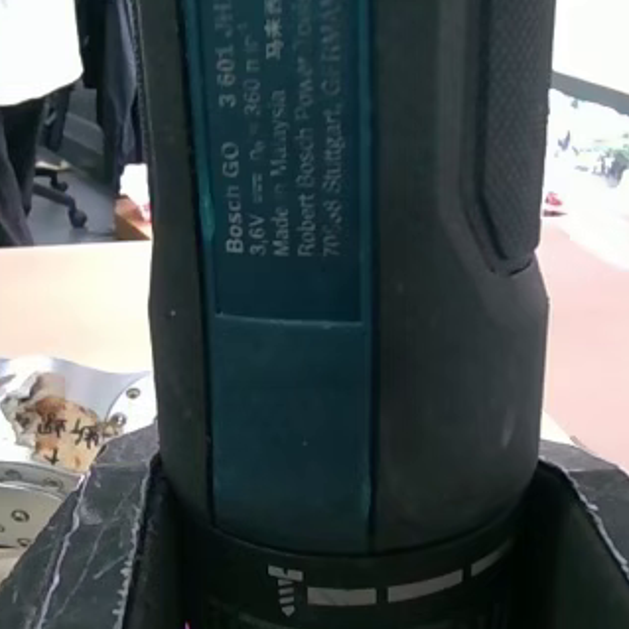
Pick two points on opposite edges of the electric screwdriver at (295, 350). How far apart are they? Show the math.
True span ≈ 3.5 cm
Endpoints: (154, 350), (545, 350)
Span in pixels = 545 − 154 = 391 px
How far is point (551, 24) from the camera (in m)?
0.063
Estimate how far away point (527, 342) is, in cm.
6.9
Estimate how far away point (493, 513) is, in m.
0.073
